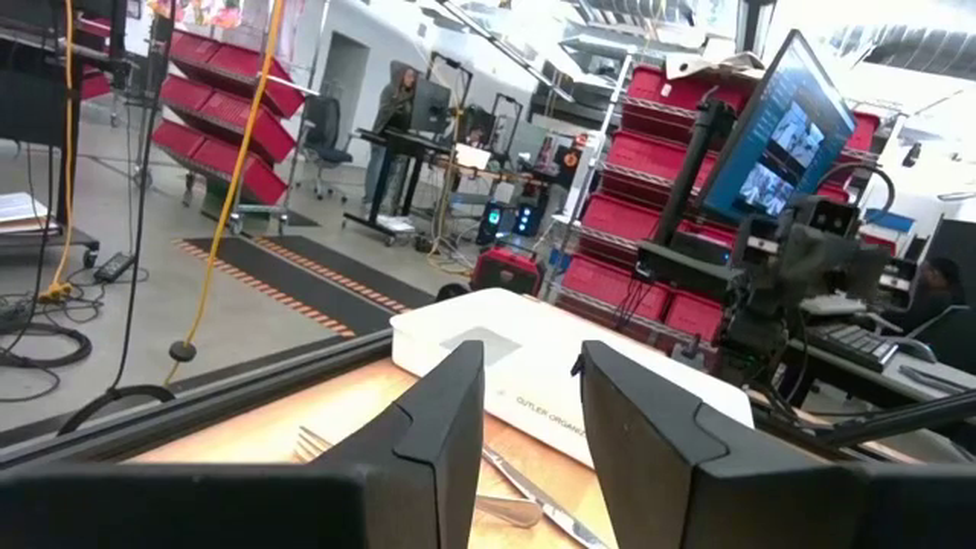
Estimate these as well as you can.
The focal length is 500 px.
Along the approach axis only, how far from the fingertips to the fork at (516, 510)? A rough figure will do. 19 cm.
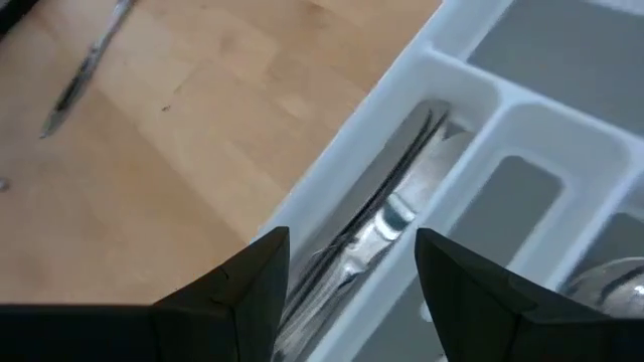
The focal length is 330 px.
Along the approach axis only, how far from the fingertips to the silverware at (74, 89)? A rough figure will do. 27 cm.
